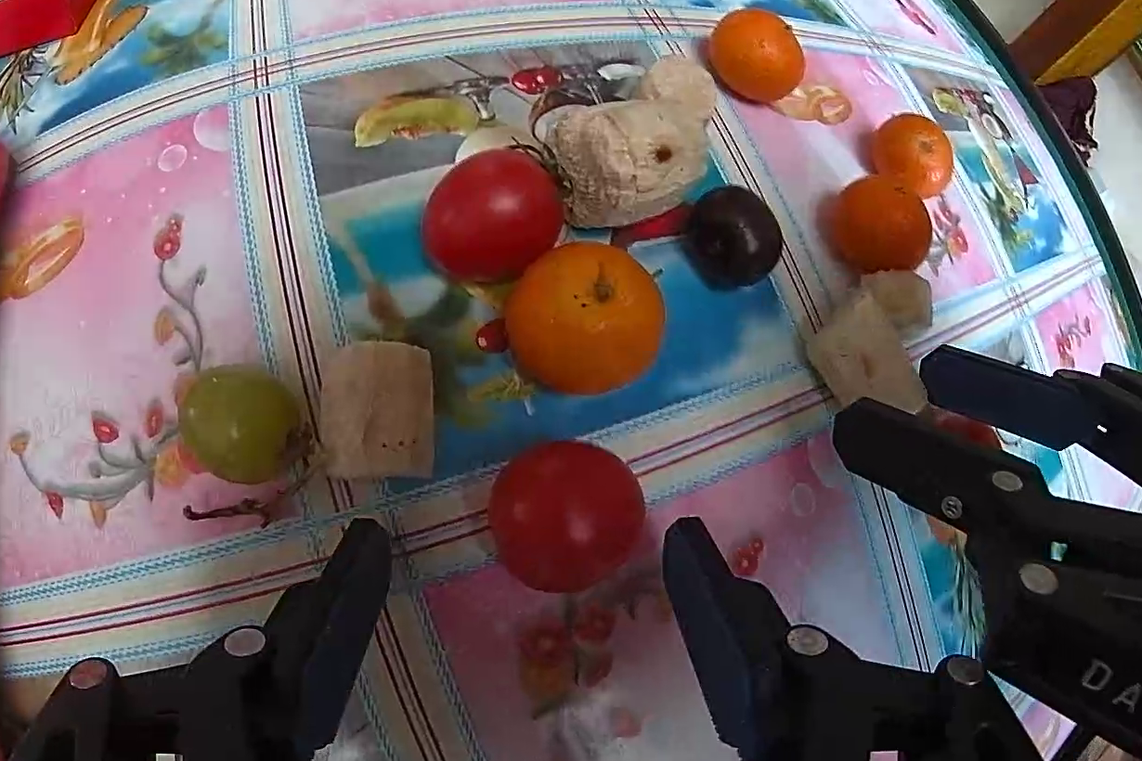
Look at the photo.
### From the viewpoint of someone standing in front of the camera but facing away from the lens, on which side, left or right, does the green fruit @ <239, 424> sit relative to the dark plum?
A: left
B: right
A

### Tracing a straight line with your finger from the dark plum toward the green fruit @ <239, 424>, do you move left or right?
A: right
B: left
B

### A scanner reads this picture one horizontal line at a time, beginning with the top line. Which of the dark plum or the green fruit @ <239, 424> does it reach first?
A: the dark plum
B: the green fruit
A

